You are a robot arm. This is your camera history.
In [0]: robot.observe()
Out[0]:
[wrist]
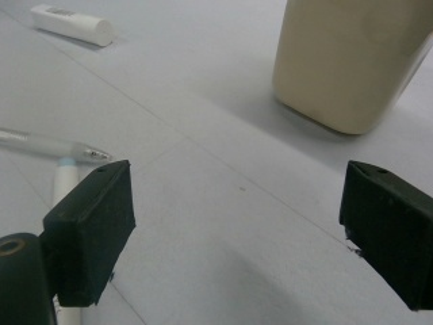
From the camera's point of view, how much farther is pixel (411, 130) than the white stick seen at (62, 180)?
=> ~5.1 cm
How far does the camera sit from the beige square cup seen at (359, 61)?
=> ~16.6 cm
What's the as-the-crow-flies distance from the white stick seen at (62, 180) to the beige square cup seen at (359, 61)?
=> ~18.1 cm
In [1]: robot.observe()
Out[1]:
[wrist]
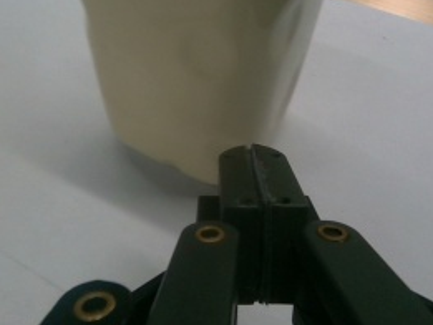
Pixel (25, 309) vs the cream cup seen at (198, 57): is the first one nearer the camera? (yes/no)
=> No
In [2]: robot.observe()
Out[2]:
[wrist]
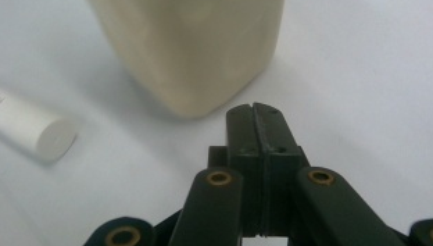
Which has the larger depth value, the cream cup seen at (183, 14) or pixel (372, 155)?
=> Pixel (372, 155)
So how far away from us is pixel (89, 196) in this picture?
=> ~16.2 cm
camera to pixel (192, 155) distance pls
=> ~16.8 cm
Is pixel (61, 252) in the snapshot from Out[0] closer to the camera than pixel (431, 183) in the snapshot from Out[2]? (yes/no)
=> Yes
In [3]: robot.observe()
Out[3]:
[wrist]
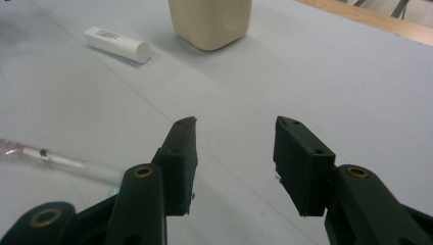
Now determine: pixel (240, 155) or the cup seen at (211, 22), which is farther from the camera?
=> The cup seen at (211, 22)
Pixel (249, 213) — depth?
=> ~15.4 cm
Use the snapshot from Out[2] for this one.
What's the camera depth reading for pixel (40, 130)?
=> ~15.4 cm
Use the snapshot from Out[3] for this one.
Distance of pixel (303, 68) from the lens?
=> ~25.1 cm
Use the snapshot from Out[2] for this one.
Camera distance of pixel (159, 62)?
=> ~13.1 cm
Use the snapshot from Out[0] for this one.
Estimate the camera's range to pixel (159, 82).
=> ~24.5 cm
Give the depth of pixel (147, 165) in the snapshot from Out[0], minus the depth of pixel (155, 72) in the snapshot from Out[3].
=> -6.9 cm
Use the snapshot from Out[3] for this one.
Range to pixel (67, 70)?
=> ~25.7 cm
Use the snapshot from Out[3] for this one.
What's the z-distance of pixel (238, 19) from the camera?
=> ~25.6 cm
